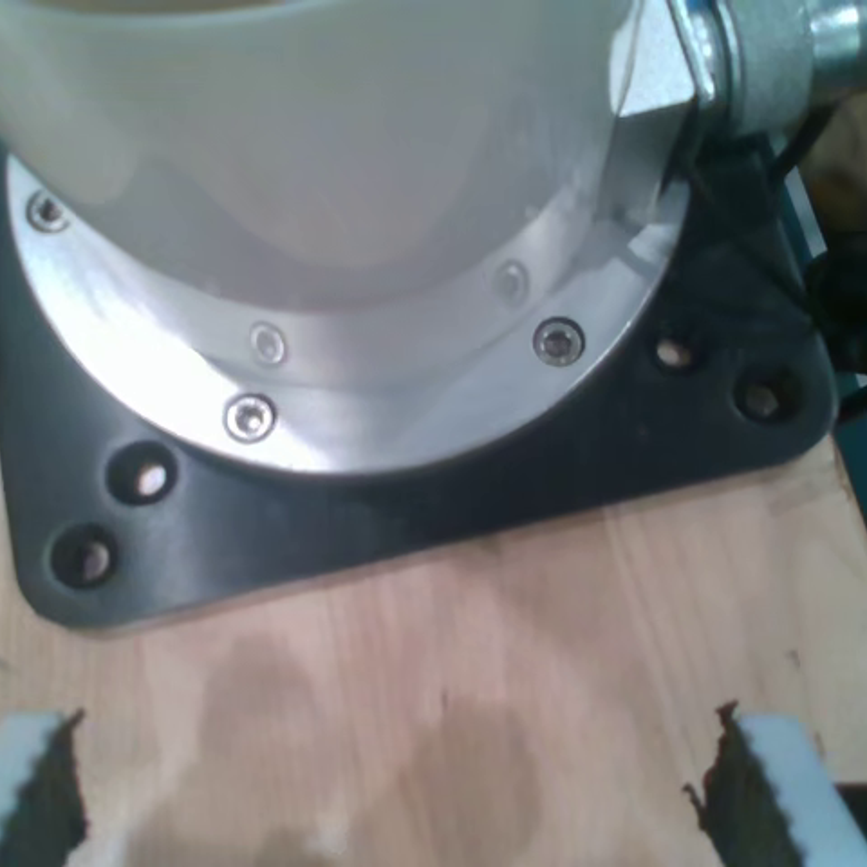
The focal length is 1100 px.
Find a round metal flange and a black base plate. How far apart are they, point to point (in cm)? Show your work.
Round metal flange: at (261, 405), depth: about 18.7 cm
Black base plate: at (232, 528), depth: about 19.4 cm
Offset in the image plane: about 2.2 cm
Depth offset = 19.4 - 18.7 = 0.7 cm
Distance = sqrt(offset in the image plane^2 + depth offset^2) = sqrt(2.2^2 + 0.7^2) = 2.3 cm
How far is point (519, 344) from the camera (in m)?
0.186
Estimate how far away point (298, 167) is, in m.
0.116
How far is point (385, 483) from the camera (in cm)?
19.4
